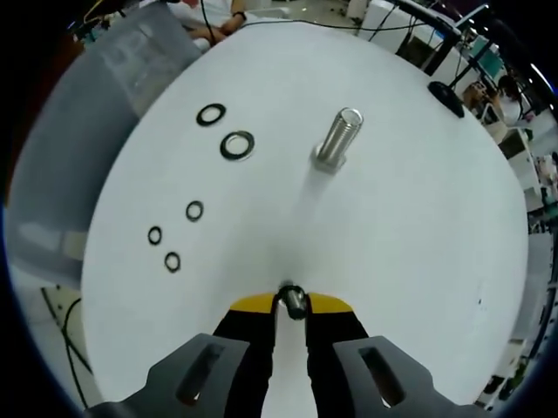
how far away is the small steel bolt located at (294, 300) from the camera in this shot
A rough figure will do. Tell me briefly.
That's 0.12 m.
The small steel bolt located at (294, 300) to the spot at pixel (220, 300), how far? A rough figure will do. Tell me briefly.
Estimated: 0.07 m.
I want the one farther from the camera, the spot at pixel (406, 128) or the spot at pixel (256, 219). Tell me briefly.
The spot at pixel (406, 128), it's more distant.
Could you tell me how far apart the spot at pixel (406, 128) and the spot at pixel (402, 110) really are? A rough figure will do. Tell me briefly.
Approximately 0.04 m.
What is the distance between the camera and the spot at pixel (402, 110)? A rough figure will do. Tell me briefly.
The spot at pixel (402, 110) sits about 0.20 m away.
I need the actual distance from the spot at pixel (256, 219) to the spot at pixel (426, 109), not the on-screen one. A rough figure will do. Tell me briefly.
That's roughly 0.33 m.
From the camera, how far is the spot at pixel (348, 134)? A rough figure will do. Tell me briefly.
Roughly 0.11 m.
Which is closer to where the photo was taken from, the spot at pixel (426, 109) or the spot at pixel (220, 300)? Tell me briefly.
The spot at pixel (220, 300) is closer to the camera.
